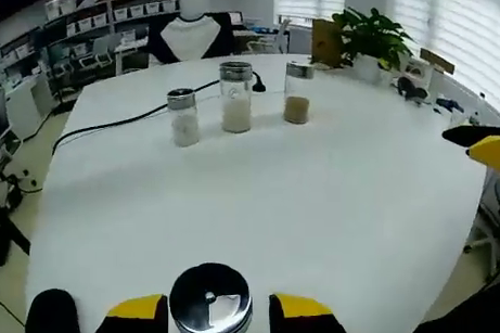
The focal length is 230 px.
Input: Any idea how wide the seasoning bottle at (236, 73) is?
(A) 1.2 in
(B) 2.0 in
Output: (B)
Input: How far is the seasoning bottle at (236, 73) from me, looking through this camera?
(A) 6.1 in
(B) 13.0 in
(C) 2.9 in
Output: (B)
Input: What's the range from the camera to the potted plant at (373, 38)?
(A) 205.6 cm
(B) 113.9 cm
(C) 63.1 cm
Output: (C)
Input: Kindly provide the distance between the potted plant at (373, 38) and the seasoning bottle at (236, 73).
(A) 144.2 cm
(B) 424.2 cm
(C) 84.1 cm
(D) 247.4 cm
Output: (C)
